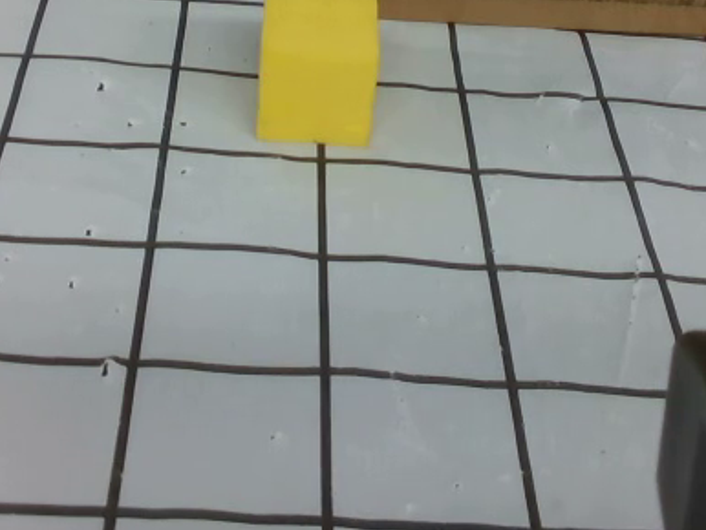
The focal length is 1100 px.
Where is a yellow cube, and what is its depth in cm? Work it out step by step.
Position in the image: (319, 48)
Edges: (262, 63), (377, 70)
Apparent span = √((377 − 262)² + (70 − 63)²) = 115 px
Actual span ≈ 3.5 cm
Distance from the camera = focal length × actual span ÷ apparent span = 1100 × 3.5 ÷ 115 = 33.5 cm
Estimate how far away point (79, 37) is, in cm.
37.8
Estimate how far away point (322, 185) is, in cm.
33.6
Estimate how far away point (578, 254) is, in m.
0.325
